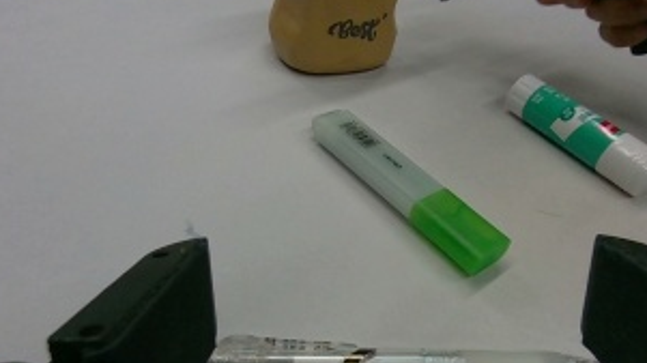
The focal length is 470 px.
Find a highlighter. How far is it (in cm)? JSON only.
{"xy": [450, 224], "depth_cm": 20.2}
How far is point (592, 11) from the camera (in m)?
0.295
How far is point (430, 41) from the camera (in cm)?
36.8
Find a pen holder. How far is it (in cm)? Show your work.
Position in the image: (334, 31)
Edges: (269, 22), (394, 22)
Size in pixels = 394 − 269 = 125 px
Actual size ≈ 7.9 cm
Distance = focal length × actual size / size in pixels = 470 × 7.9 / 125 = 29.7 cm
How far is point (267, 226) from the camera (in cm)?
20.5
